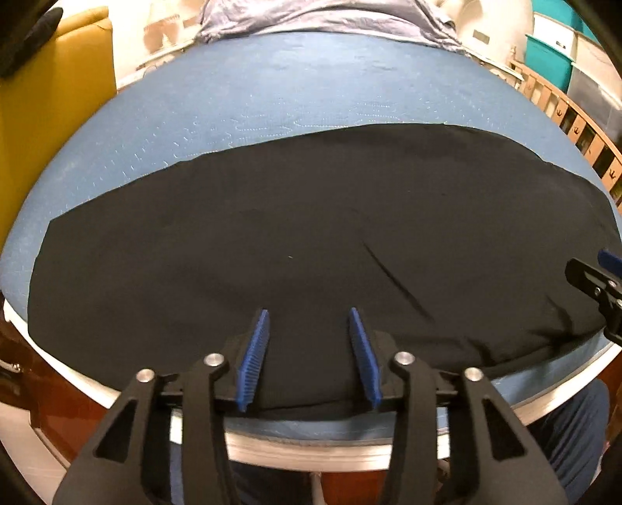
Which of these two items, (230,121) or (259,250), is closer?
(259,250)

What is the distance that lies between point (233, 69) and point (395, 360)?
0.64 metres

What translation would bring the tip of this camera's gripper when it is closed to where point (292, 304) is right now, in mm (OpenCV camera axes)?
(-9, -9, -4)

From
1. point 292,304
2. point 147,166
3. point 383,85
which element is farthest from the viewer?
point 383,85

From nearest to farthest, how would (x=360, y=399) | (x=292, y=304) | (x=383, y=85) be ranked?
(x=360, y=399) < (x=292, y=304) < (x=383, y=85)

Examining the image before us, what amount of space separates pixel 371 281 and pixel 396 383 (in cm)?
7.0

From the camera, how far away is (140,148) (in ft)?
0.88

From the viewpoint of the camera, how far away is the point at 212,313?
12.8 cm

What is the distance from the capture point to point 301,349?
0.12m

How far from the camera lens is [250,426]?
0.375 ft

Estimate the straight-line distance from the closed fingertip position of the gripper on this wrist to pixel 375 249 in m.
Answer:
0.06

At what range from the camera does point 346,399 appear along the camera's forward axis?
0.340 ft

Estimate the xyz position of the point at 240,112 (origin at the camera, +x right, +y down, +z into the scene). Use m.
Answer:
(-0.100, -0.208, 0.287)

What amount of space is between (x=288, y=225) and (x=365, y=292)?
62 millimetres

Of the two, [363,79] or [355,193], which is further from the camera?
[363,79]

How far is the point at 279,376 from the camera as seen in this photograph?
0.11 m

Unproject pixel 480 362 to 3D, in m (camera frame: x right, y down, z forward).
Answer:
(0.097, 0.059, 0.100)

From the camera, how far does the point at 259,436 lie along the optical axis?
0.374ft

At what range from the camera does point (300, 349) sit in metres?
0.12

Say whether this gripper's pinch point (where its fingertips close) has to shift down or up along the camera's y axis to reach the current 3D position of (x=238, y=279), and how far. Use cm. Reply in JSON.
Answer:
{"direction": "up", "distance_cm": 2.2}

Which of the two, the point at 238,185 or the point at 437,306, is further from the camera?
the point at 238,185

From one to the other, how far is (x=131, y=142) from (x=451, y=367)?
0.49 m

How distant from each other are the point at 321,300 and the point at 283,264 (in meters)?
0.03

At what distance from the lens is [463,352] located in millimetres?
103

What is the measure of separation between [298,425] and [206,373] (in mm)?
79

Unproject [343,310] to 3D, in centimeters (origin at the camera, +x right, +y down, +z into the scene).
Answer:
(1.8, 2.8, 12.4)

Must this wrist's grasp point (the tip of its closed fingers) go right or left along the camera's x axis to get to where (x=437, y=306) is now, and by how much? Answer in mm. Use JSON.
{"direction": "right", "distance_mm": 73}
